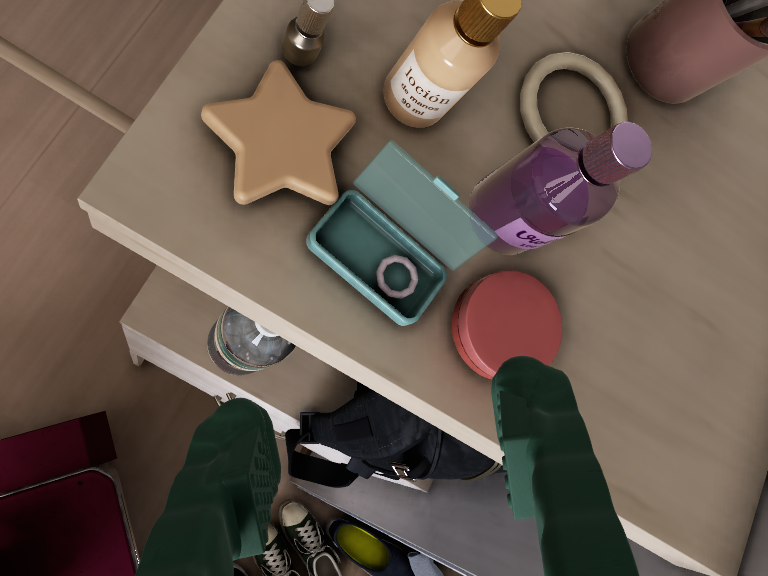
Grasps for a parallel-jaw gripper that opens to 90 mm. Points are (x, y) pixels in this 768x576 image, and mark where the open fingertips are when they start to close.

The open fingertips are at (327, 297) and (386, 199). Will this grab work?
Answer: Yes

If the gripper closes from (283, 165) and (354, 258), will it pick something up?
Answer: No

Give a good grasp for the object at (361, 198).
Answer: [[286, 257], [349, 169]]

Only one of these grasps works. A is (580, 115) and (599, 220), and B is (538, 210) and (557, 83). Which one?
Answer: A

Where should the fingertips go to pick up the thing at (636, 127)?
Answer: [[569, 127], [612, 207]]

